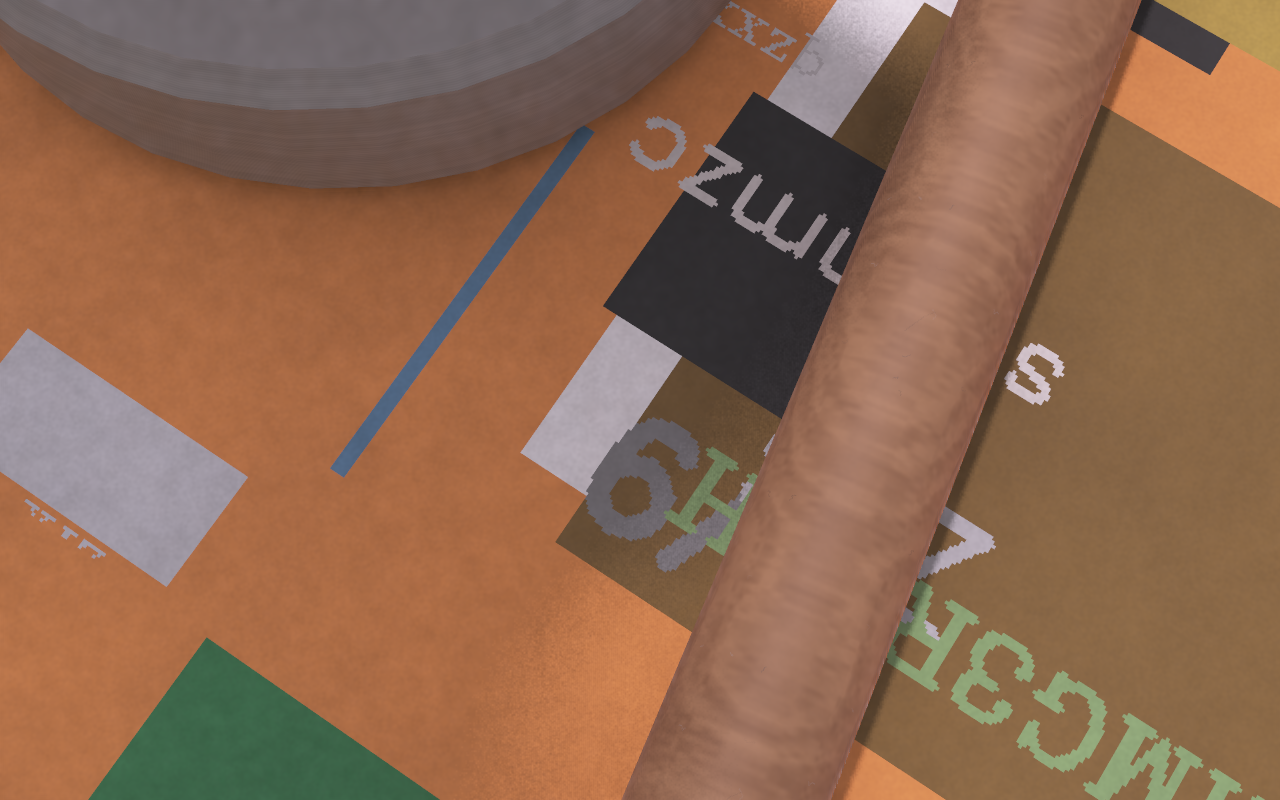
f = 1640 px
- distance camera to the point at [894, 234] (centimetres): 22.3
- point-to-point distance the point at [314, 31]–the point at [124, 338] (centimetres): 5.8
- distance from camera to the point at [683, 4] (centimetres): 23.5
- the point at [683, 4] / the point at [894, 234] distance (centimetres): 4.6
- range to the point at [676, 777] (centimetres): 20.3
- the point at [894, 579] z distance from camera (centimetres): 21.2
